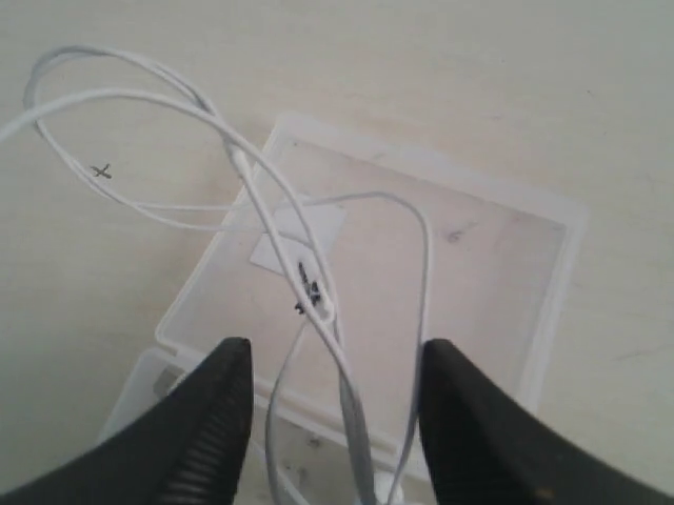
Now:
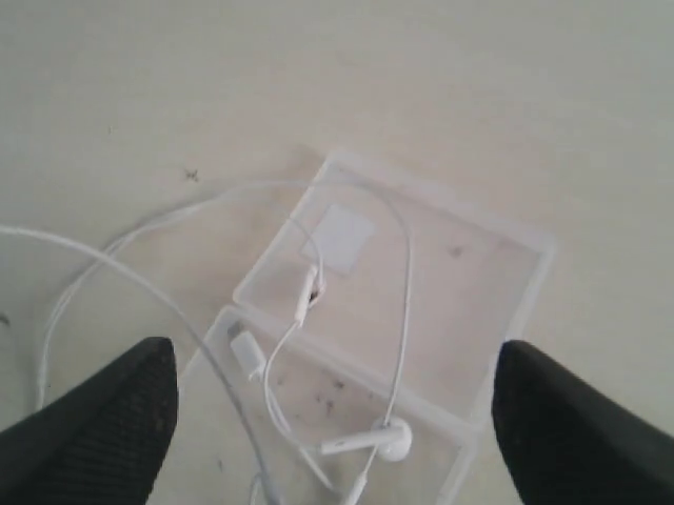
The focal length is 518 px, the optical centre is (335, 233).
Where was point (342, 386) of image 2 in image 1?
[318, 444]
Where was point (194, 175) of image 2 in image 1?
[105, 170]
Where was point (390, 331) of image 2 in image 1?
[377, 354]
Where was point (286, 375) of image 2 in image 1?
hidden
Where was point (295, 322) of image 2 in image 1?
hidden
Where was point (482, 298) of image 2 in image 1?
[495, 295]
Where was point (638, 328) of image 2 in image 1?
out of view
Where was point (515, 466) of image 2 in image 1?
on the gripper
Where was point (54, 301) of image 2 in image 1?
out of view
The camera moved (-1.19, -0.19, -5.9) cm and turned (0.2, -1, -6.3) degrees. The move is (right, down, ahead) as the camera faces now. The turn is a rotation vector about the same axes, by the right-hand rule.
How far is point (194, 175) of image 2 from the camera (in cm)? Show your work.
Same point in image 1: (105, 170)
Lens distortion: small
With the camera's turn undone = (105, 170) rotated by (-0.2, 1, 6.3) degrees = (124, 148)
Disparity in x = 124 - 194 = -70 px
Pixels from centre = 124 - 335 = -211 px
Depth = (focal length * move right - pixels from centre * move ahead) / disparity = (518 * (-1.19) - (-211) * (-5.9)) / (-70) = (-616.42 - 1244.9) / (-70) = -1861.32 / (-70) = 26.6 cm
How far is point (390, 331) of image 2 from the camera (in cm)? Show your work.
Same point in image 1: (377, 354)
Lens distortion: small
With the camera's turn undone = (377, 354) rotated by (-0.2, 1, 6.3) degrees = (372, 360)
Disparity in y = 360 - 331 = 29 px
Pixels from centre = 360 - 233 = 127 px
Depth = (focal length * move down - pixels from centre * move ahead) / disparity = (518 * (-0.19) - 127 * (-5.9)) / 29 = (-98.42 - (-749.3)) / 29 = 650.88 / 29 = 22.4 cm
